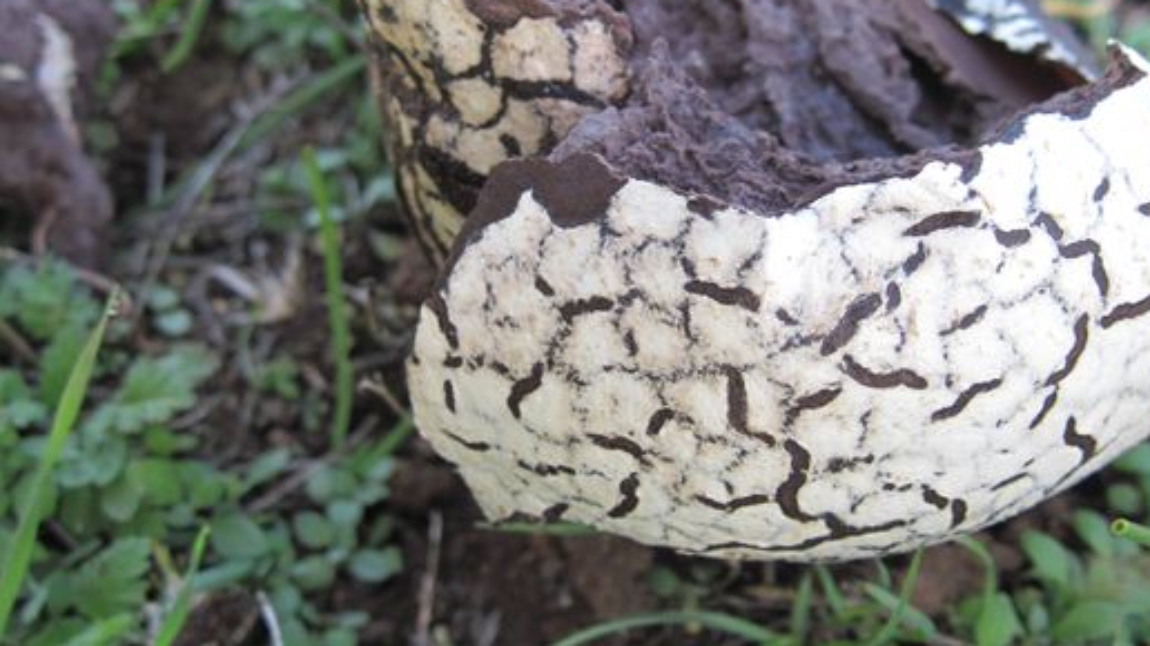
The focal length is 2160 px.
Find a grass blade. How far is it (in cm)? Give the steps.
Pixel: (333, 299)
Edge pixels: (310, 148), (344, 444)
Size in the image = sqrt((344 - 310)^2 + (444 - 148)^2) = 298 px
Physical size ≈ 3.6 cm
Distance = focal length * physical size / size in the image = 2160 * 3.6 / 298 = 26.1 cm
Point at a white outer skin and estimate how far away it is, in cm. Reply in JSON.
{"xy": [917, 335], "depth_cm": 20.9}
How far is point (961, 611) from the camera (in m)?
0.251
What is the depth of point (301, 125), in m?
0.311
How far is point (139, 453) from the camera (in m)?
0.261
